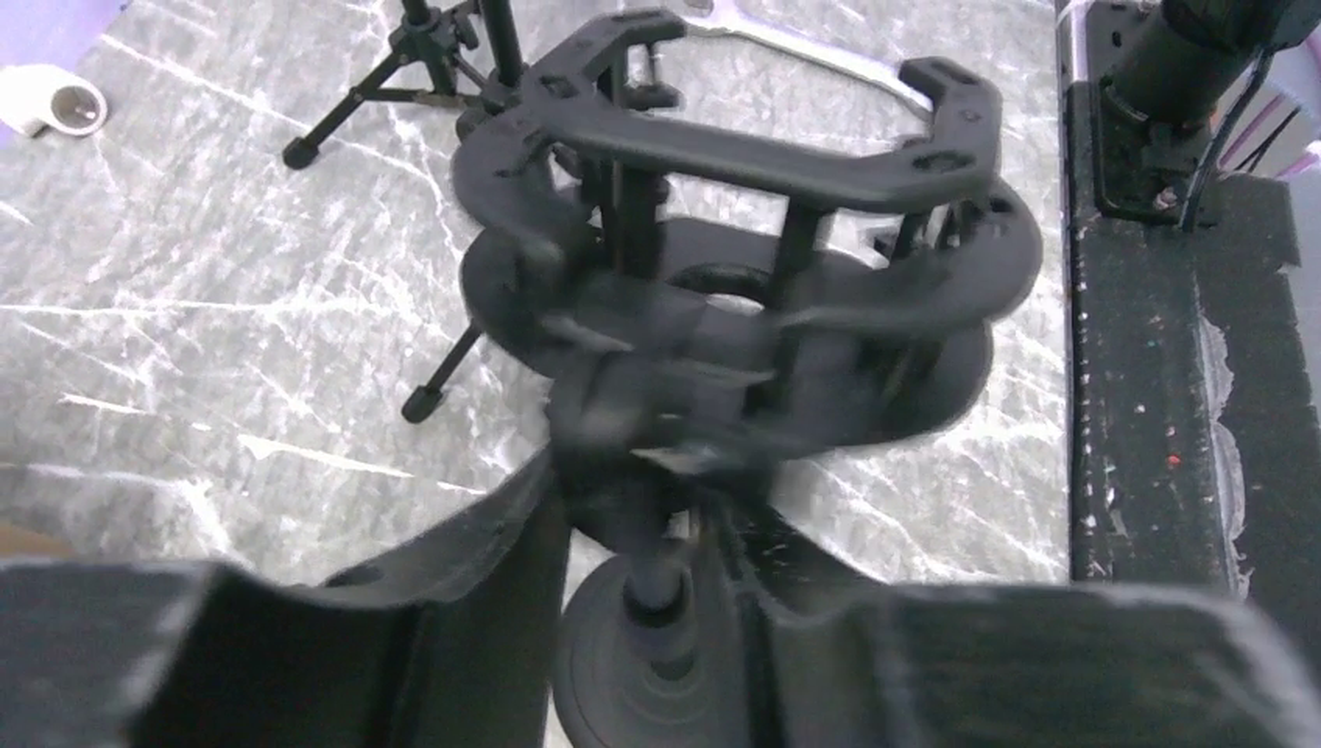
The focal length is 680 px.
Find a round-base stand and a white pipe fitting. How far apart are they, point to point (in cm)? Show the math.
Round-base stand: pixel (625, 708), depth ≈ 28.7 cm
White pipe fitting: pixel (52, 100), depth ≈ 44.4 cm
Difference across the image ≈ 50.9 cm
Depth difference = 44.4 - 28.7 = 15.7 cm
Total distance = sqrt(difference across the image^2 + depth difference^2) = sqrt(50.9^2 + 15.7^2) = 53.3 cm
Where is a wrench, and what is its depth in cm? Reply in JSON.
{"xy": [882, 74], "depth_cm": 46.8}
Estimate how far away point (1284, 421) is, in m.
0.347
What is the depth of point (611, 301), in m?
0.112
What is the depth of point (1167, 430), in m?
0.351
